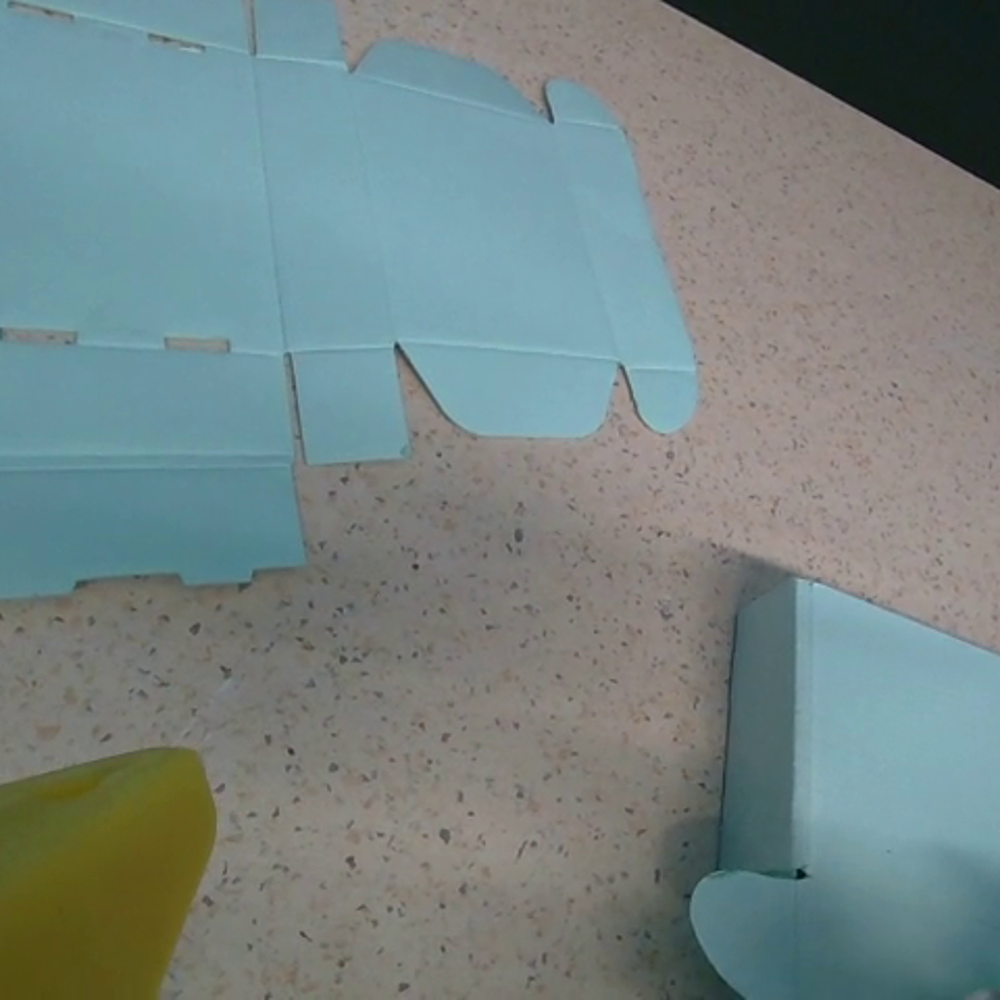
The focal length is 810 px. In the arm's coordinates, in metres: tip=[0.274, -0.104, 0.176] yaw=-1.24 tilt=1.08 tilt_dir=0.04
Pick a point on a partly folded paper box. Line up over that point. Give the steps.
Partly folded paper box: at (898, 782)
Spot straight below the gripper: (324, 894)
Offset right in the picture: about 0.176 m
Offset up in the picture: about 0.040 m
Picture right, in the arm's axes = (cos(yaw), sin(yaw)) = (cos(-1.24), sin(-1.24)) = (0.325, -0.946)
Picture up, in the arm's axes = (-sin(yaw), cos(yaw)) = (0.946, 0.325)
Move = offset right * picture right + offset up * picture up = 0.176 * (0.325, -0.946) + 0.040 * (0.946, 0.325) = (0.095, -0.153) m
Goal = tip + move = (0.274, -0.104) + (0.095, -0.153) = (0.369, -0.257) m
Distance to move = sqrt(0.095^2 + (-0.153)^2) = 0.180 m
Lined up to begin with (within 0.02 m)? 0.180 >= 0.02, so no
